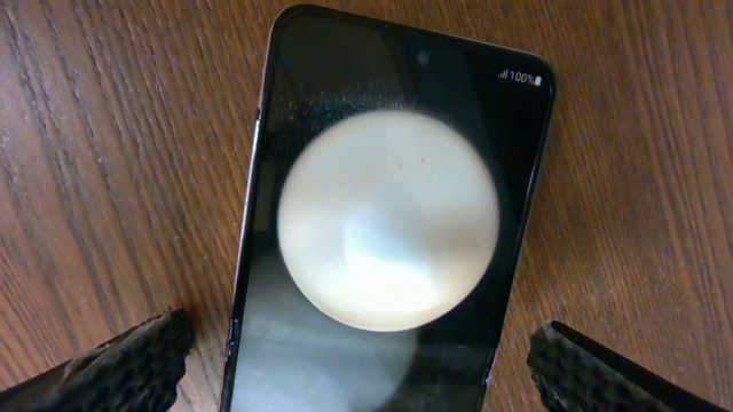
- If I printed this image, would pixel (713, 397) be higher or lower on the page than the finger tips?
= lower
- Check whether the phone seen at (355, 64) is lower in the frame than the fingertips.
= no
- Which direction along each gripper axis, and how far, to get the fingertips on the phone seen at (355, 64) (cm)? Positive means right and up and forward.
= -0.2, 6.4, 2.5
